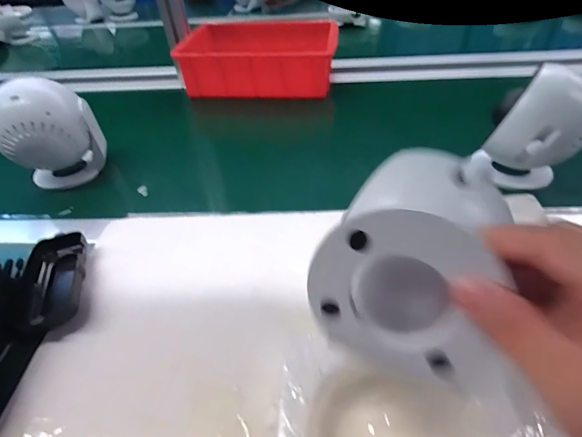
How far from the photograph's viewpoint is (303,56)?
1.932 ft

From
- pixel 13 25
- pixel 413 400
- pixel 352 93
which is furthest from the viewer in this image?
pixel 13 25

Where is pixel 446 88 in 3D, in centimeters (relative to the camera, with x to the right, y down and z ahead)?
(35.1, -29.3, 78.2)

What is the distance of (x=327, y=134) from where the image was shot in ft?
2.776

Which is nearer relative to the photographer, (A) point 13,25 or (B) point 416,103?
(B) point 416,103

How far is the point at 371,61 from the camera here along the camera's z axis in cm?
84.7

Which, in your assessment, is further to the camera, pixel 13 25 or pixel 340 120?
pixel 13 25

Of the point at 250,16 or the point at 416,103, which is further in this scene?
the point at 250,16

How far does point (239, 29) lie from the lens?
700 millimetres

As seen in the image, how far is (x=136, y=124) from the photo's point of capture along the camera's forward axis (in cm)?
72.0

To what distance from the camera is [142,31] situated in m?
1.216

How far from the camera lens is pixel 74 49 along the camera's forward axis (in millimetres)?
1120

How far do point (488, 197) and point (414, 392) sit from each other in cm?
15.8

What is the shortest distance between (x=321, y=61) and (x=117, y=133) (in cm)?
42.4

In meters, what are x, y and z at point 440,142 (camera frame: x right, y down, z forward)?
(0.358, -0.182, 0.828)

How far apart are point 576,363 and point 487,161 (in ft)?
1.307

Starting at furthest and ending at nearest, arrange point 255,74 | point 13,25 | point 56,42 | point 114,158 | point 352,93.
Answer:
point 56,42
point 13,25
point 352,93
point 114,158
point 255,74

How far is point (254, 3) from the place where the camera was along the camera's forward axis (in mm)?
1119

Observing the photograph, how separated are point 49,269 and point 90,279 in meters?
0.048

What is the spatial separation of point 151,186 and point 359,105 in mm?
524

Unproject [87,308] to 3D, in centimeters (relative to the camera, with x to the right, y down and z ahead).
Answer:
(-18.9, 8.4, 32.2)

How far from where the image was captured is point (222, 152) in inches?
34.10

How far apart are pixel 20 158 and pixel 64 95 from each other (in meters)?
0.095
